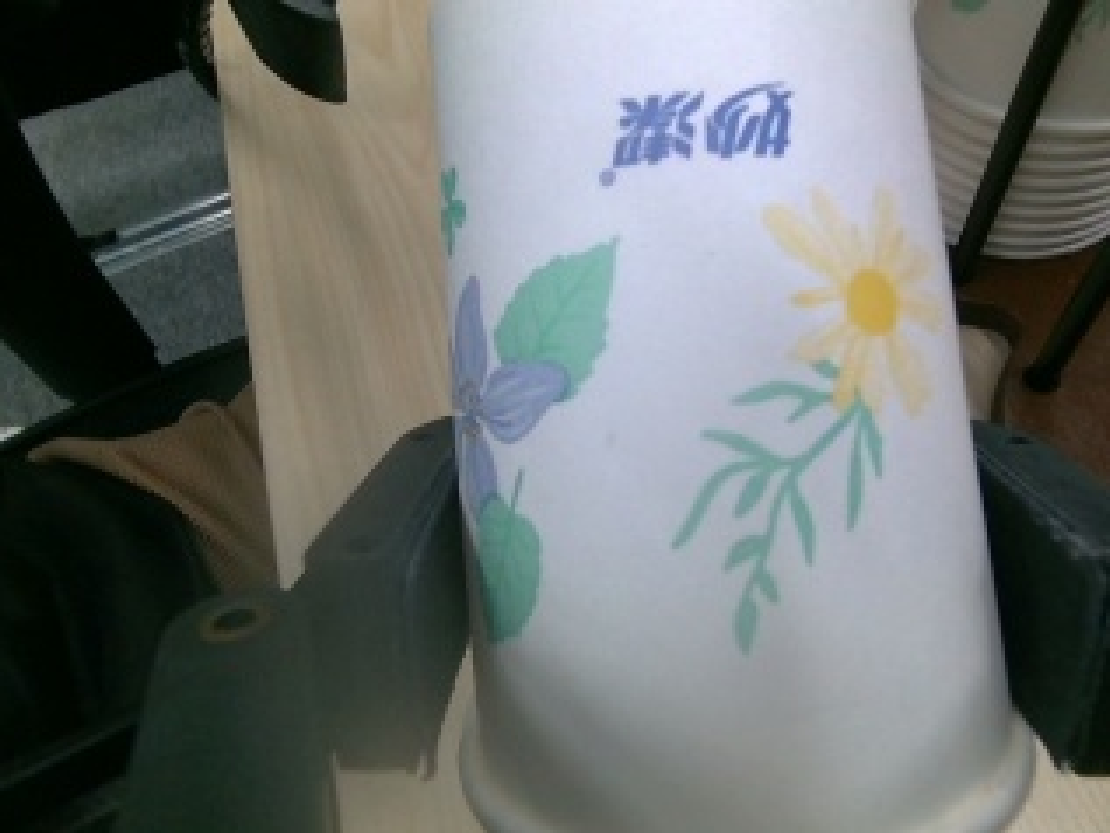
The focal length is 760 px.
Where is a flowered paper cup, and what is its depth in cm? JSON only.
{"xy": [740, 666], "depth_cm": 5.3}
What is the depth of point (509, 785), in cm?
6.3
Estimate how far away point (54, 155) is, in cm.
130.0
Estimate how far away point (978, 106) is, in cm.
17.8
